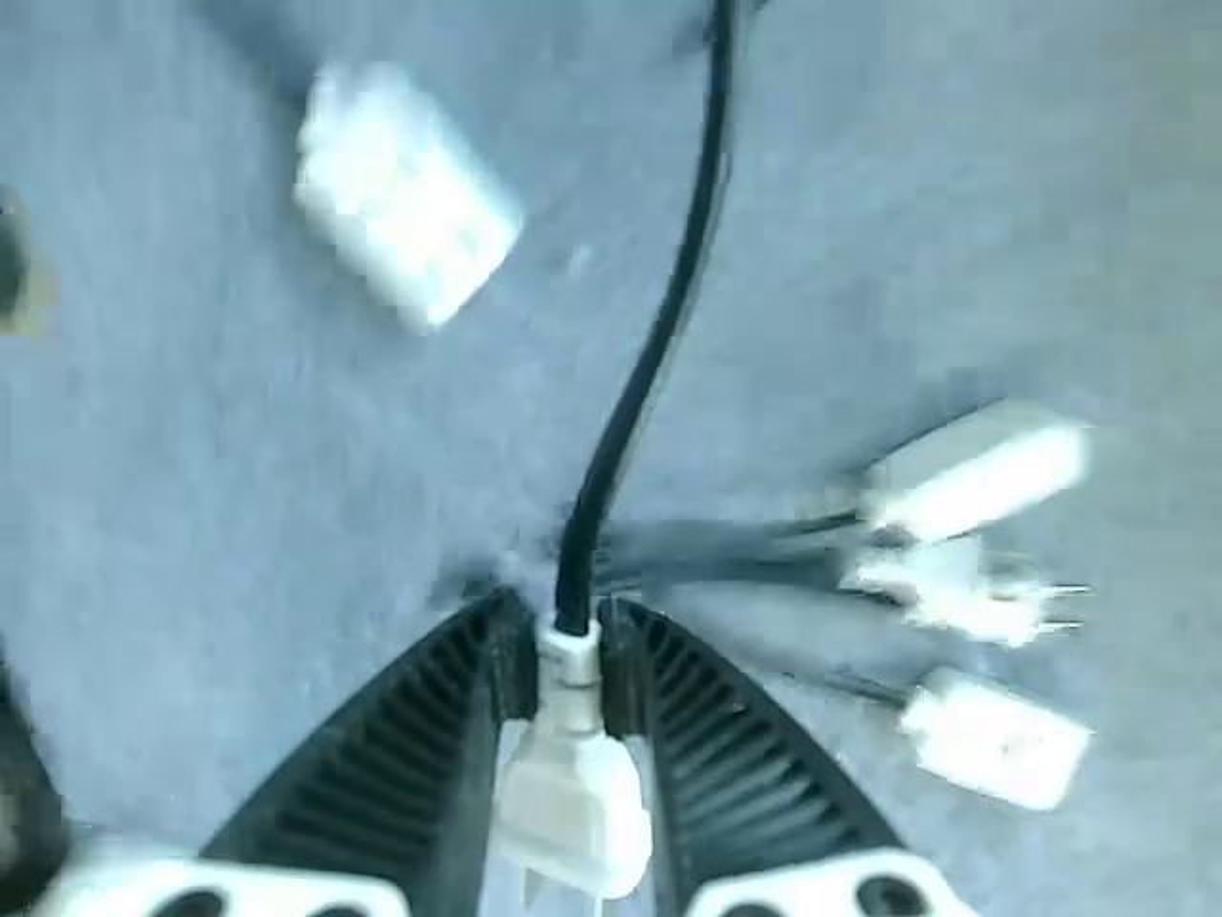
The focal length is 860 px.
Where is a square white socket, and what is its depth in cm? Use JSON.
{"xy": [993, 734], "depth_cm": 26.6}
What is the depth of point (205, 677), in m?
0.244
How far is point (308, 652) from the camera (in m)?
0.247
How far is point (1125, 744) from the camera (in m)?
0.298
